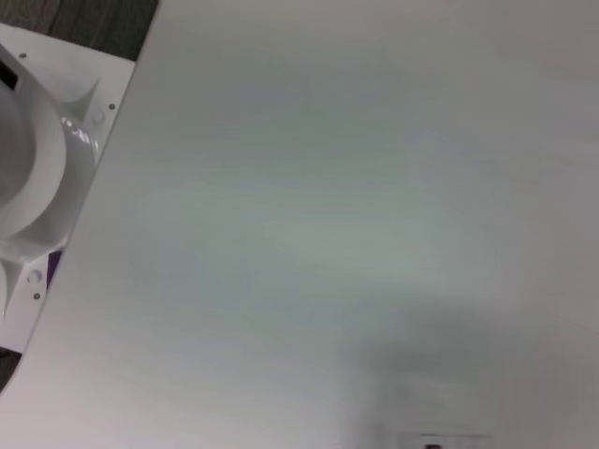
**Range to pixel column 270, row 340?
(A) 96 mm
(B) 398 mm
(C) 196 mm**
C

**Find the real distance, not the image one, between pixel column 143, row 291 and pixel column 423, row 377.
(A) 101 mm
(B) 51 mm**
A

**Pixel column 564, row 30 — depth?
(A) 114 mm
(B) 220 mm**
B

